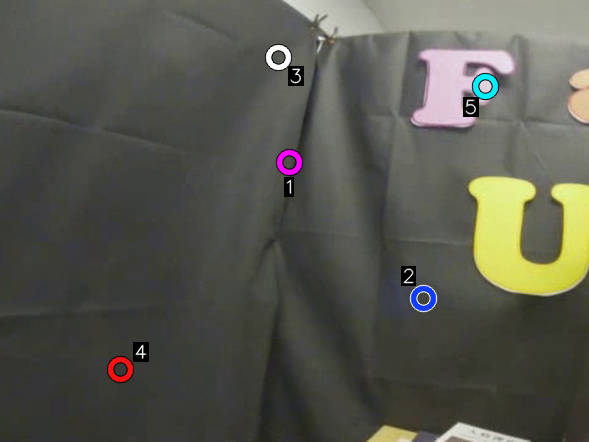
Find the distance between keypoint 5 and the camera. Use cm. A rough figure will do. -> 109 cm
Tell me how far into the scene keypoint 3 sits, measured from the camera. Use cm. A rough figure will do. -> 124 cm
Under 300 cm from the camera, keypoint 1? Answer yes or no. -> yes
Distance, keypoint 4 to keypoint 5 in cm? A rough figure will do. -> 136 cm
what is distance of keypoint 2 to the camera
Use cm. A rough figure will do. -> 101 cm
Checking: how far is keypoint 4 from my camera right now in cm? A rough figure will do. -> 78 cm
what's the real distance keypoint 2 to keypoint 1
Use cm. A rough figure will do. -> 64 cm
